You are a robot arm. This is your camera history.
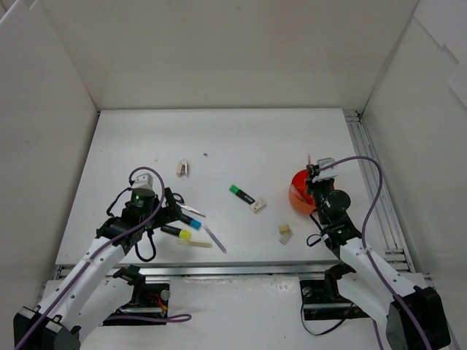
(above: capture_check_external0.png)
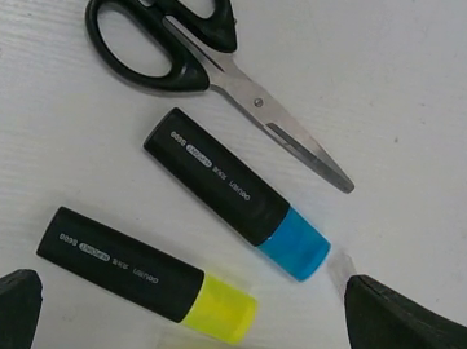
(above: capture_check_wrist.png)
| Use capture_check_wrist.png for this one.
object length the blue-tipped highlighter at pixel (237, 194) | 10.6 cm |
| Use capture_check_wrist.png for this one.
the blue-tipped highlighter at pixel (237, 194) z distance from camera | 23.5 cm |
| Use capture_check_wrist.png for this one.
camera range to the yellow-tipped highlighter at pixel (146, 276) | 22.6 cm |
